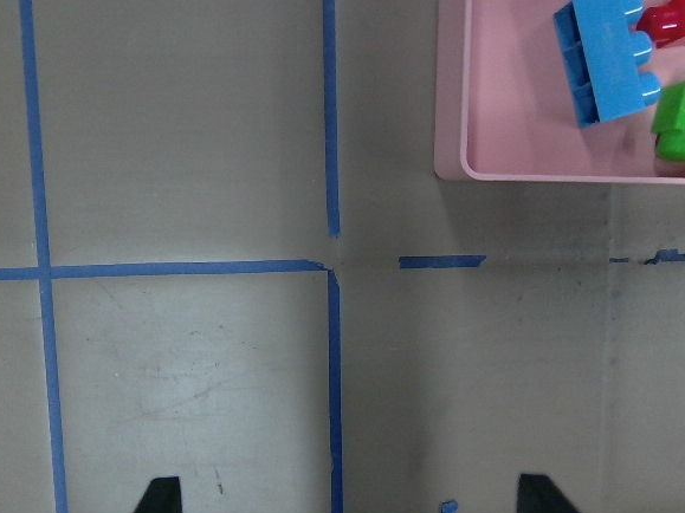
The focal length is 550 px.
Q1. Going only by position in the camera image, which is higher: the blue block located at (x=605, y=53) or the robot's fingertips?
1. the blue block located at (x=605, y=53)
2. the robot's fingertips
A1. 1. the blue block located at (x=605, y=53)

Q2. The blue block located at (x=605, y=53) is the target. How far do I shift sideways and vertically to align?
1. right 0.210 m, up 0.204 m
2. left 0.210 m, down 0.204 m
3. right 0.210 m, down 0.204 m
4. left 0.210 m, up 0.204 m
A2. 1. right 0.210 m, up 0.204 m

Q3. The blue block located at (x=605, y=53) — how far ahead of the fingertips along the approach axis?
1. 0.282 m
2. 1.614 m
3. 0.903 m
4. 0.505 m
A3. 1. 0.282 m

